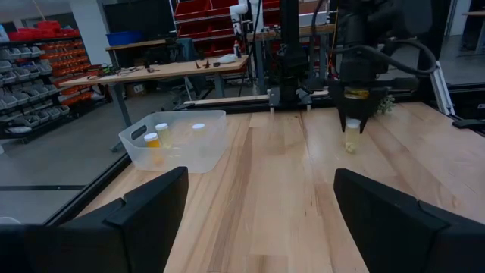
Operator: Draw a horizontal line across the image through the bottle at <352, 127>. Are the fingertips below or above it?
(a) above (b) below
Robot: b
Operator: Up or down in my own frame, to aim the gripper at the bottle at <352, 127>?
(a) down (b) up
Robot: a
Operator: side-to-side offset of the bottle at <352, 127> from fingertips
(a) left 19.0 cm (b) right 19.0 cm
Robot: b
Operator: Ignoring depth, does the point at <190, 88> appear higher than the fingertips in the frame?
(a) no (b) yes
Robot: b
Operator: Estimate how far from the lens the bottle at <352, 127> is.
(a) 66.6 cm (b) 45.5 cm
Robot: b
